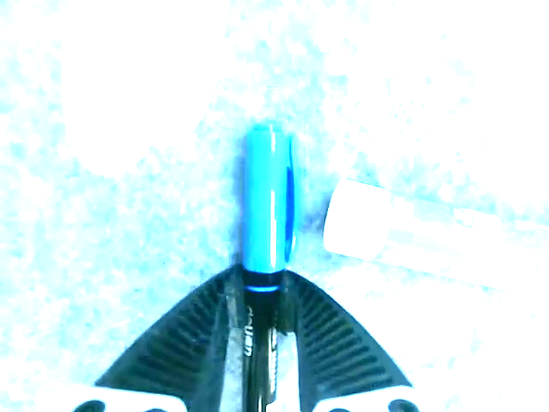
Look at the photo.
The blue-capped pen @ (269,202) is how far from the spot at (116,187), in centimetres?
4.6
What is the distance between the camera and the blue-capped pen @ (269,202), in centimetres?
10.8
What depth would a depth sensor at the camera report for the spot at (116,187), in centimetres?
11.3
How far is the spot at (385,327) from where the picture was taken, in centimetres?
12.3
